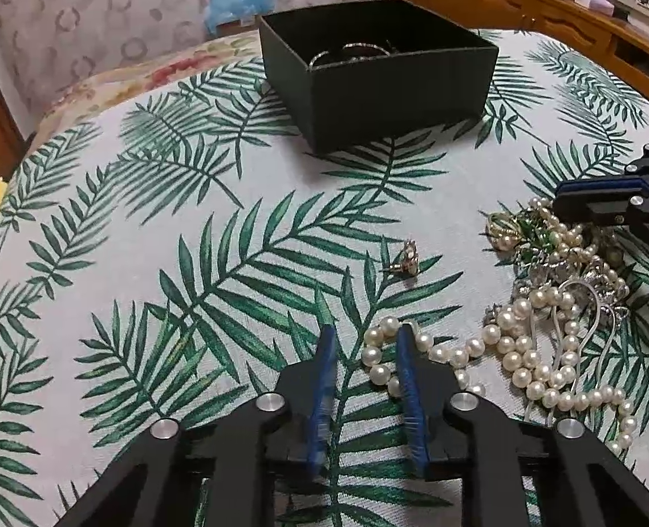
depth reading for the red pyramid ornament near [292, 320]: not in the image
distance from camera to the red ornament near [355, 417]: not in frame
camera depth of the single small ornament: 14.4 cm
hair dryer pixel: can't see any hair dryer
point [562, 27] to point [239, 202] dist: 146.5 cm
